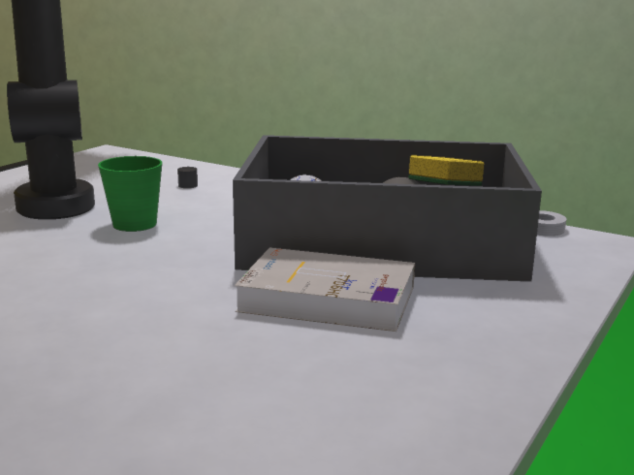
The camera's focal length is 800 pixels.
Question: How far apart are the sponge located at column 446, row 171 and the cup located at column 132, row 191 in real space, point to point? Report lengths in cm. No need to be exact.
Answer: 44

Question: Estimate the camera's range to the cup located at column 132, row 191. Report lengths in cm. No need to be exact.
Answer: 115

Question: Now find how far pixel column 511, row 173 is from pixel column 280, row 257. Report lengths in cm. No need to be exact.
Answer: 38

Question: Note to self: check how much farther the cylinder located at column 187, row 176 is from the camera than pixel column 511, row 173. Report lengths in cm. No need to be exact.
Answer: 23

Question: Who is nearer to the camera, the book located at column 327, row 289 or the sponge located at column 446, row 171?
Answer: book

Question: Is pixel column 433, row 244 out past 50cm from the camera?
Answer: Yes

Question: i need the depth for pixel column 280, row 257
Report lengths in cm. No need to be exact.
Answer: 99

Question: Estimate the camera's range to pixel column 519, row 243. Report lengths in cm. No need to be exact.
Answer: 100

